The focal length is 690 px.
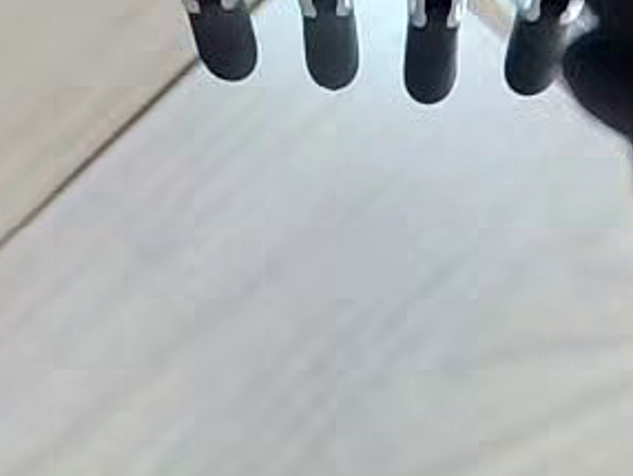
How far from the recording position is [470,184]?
365 mm

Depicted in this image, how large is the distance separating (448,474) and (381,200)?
0.490 ft

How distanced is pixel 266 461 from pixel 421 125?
0.202 meters

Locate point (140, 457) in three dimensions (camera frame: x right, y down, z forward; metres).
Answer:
(-0.099, 0.124, 0.399)

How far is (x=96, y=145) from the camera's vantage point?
16.25 inches

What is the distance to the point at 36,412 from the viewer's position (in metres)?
0.417

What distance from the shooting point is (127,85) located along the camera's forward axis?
40.7 cm

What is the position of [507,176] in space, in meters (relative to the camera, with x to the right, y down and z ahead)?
(0.102, -0.033, 0.362)

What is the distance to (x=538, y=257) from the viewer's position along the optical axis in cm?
35.9

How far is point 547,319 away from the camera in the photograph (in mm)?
357

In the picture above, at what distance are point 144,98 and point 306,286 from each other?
144 millimetres

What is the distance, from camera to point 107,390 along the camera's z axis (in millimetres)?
407

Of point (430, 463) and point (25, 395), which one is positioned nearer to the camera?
point (430, 463)

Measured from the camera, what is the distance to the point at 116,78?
40.9 cm

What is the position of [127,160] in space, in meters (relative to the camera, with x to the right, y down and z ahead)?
(-0.110, -0.045, 0.410)

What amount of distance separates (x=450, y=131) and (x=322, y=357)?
141 millimetres

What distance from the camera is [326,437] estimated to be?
0.375m

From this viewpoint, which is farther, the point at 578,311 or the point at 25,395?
the point at 25,395

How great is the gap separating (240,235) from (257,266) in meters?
0.020

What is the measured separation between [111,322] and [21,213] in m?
0.087
